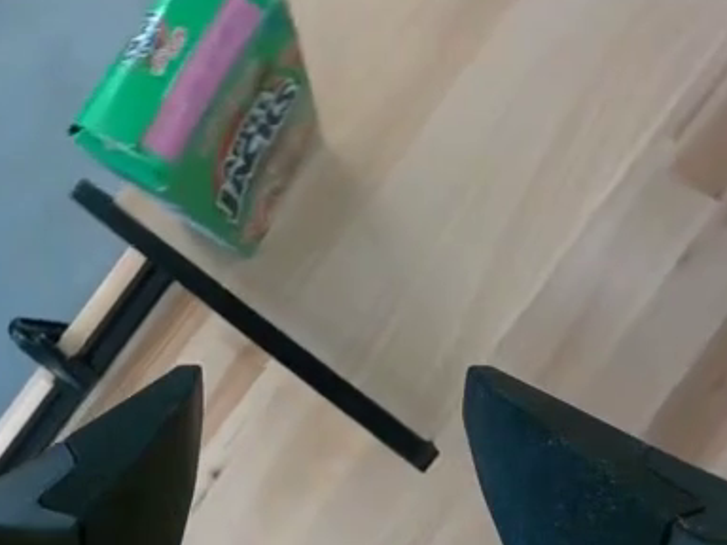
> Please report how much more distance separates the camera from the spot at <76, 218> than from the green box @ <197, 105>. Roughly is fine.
about 1200 mm
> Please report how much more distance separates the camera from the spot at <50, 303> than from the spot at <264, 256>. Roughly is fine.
about 1055 mm
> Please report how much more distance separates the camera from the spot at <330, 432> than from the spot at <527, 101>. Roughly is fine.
about 122 mm
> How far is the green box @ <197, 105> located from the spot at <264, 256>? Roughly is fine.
about 122 mm
